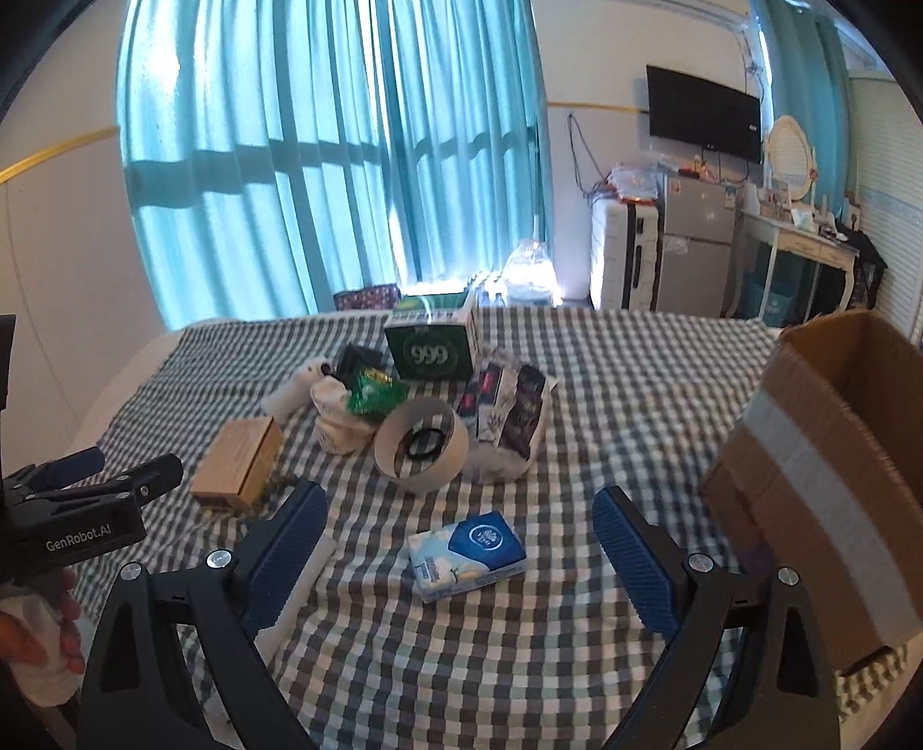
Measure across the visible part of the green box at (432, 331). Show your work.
Physical span ≈ 9.4 cm
Edge pixels: (429, 294), (436, 379)
Span in pixels = sqrt((436 - 429)^2 + (379 - 294)^2) = 85 px
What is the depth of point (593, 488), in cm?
25.8
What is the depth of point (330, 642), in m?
0.18
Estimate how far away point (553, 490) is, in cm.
26.8
